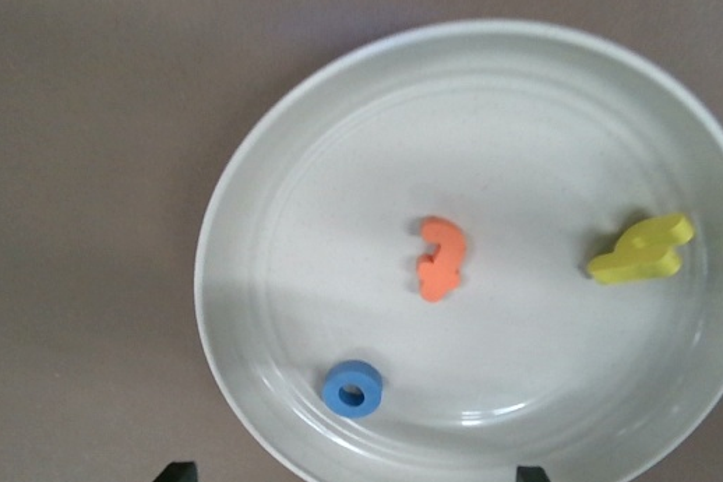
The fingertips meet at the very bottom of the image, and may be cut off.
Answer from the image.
Operator: what correction lines the end effector up with the beige plate @ 549,154? horizontal and vertical
Report lengths in meters. Roughly is fine. Reply in plain English.
Robot: Jog 0.06 m to the right and 0.10 m up.
Operator: what's the forward distance to the beige plate @ 549,154 from the fingertips along the approach axis
Report lengths in meters. Roughly is fine. Reply in plain English.
Robot: The beige plate @ 549,154 is 0.03 m ahead.
